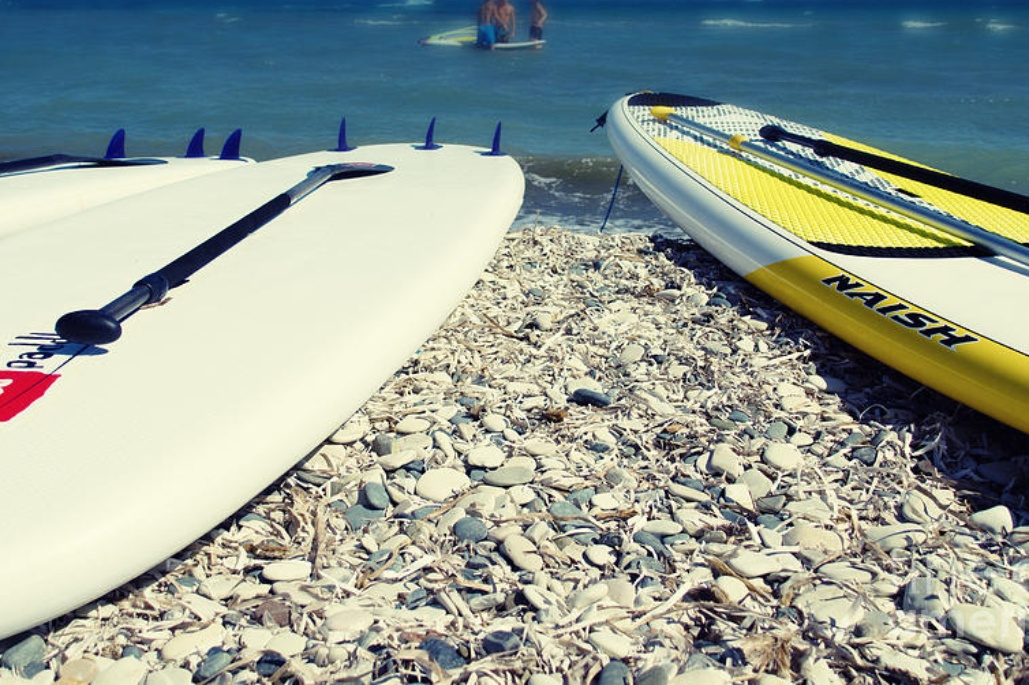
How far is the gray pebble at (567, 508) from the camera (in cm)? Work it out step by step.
Edges: (548, 512), (583, 512)
True span: about 8.9 cm
Apparent span = 583 - 548 = 35 px
Focal length: about 820 px
Depth = focal length * true span / apparent span = 820 * 8.9 / 35 = 208.5 cm
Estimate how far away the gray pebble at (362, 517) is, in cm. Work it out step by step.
Edges: (349, 526), (383, 511)
True span: about 9.6 cm
Apparent span = sqrt((383 - 349)^2 + (526 - 511)^2) = 37 px
Depth = focal length * true span / apparent span = 820 * 9.6 / 37 = 212.8 cm
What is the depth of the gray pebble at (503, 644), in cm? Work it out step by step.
Edges: (481, 644), (521, 639)
True span: about 8.0 cm
Apparent span = sqrt((521 - 481)^2 + (644 - 639)^2) = 40 px
Depth = focal length * true span / apparent span = 820 * 8.0 / 40 = 164.0 cm
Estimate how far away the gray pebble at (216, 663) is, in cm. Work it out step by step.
Edges: (226, 650), (196, 682)
True span: about 8.6 cm
Apparent span = sqrt((226 - 196)^2 + (682 - 650)^2) = 44 px
Depth = focal length * true span / apparent span = 820 * 8.6 / 44 = 160.3 cm
